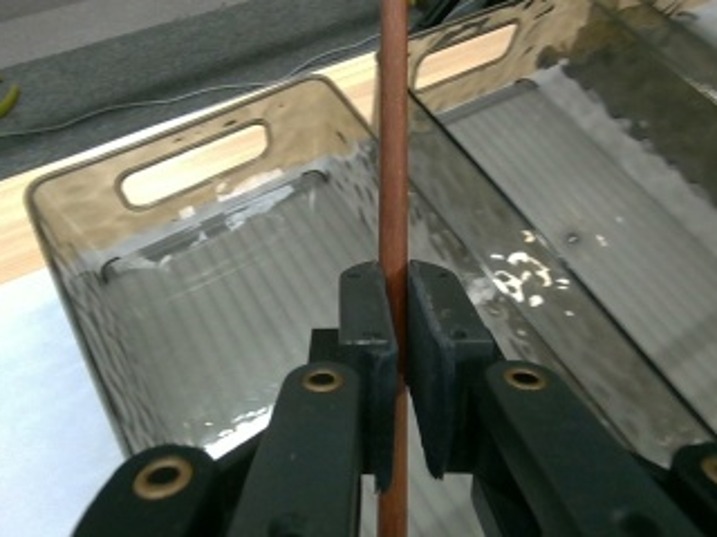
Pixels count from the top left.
> Identify whichever of pixel x=68, y=148 and pixel x=653, y=412 lies farther from the camera.
pixel x=68, y=148
> Depth to pixel x=16, y=479, please.
22.4 cm
> Please report the distance between the lens and pixel x=538, y=296.
23.0 cm
> Please report how much more distance separates the camera from pixel x=285, y=128 than from pixel x=498, y=218.
4.3 cm
> Estimate how far pixel x=68, y=148 lies from pixel x=77, y=171 in the physical scene.
115.9 cm
> Distance from pixel x=16, y=479 to pixel x=538, y=296?
26.0 cm
